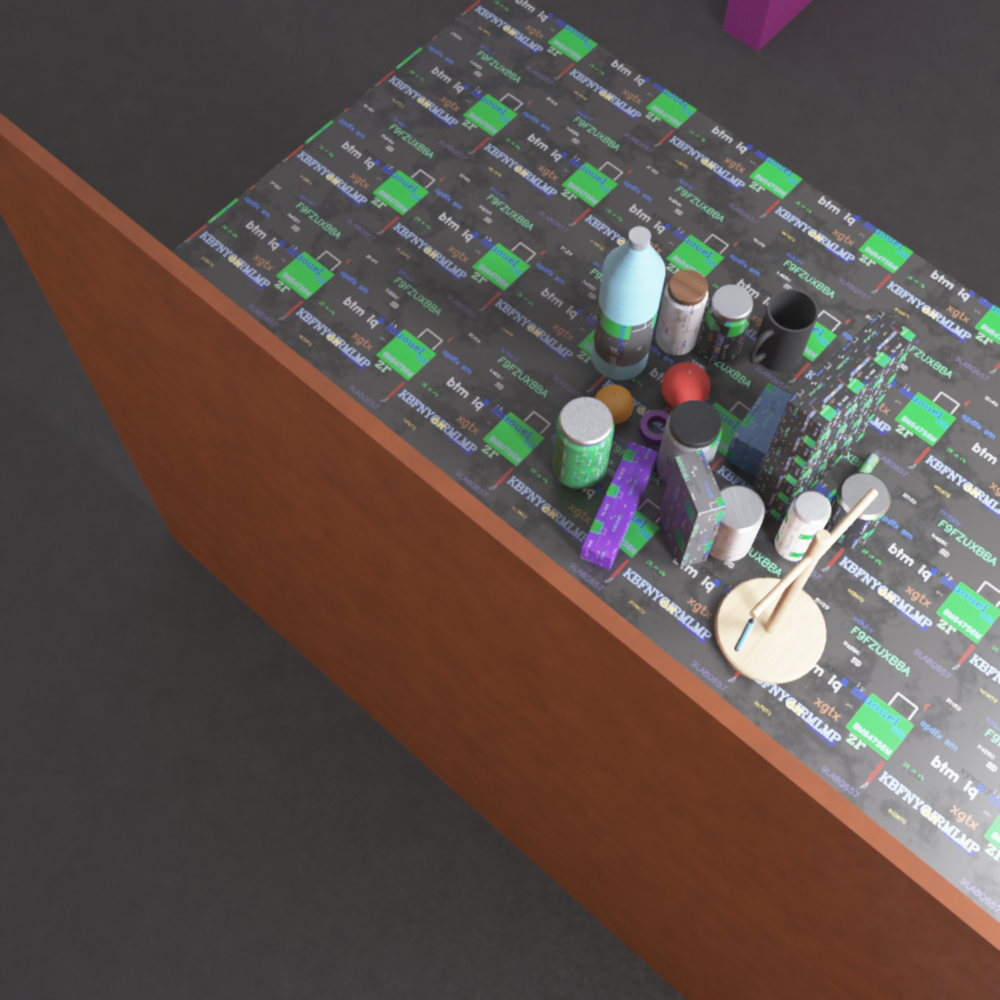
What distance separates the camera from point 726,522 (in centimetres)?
184.5

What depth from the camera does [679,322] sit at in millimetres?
2001

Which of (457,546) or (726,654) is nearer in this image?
(457,546)

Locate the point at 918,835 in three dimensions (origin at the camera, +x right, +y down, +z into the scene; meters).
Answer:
(0.559, 0.448, 1.770)

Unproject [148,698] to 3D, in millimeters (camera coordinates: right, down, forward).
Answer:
(-709, 400, 2675)

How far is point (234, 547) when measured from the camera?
2394 mm

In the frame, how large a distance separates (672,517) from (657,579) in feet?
0.317

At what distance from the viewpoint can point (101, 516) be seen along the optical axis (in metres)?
2.848

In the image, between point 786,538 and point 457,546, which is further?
point 786,538

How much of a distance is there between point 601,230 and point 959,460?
0.679 metres

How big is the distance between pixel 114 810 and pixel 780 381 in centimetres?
151.3

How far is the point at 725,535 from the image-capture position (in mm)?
1860

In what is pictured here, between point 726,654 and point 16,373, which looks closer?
point 726,654

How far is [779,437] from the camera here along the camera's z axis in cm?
179.5

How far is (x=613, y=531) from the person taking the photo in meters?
1.914

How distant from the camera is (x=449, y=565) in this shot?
4.972 ft

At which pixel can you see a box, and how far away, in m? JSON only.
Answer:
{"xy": [691, 508], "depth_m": 1.789}

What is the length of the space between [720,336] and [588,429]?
299 millimetres

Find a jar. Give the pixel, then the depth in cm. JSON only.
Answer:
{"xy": [726, 323], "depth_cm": 198.6}
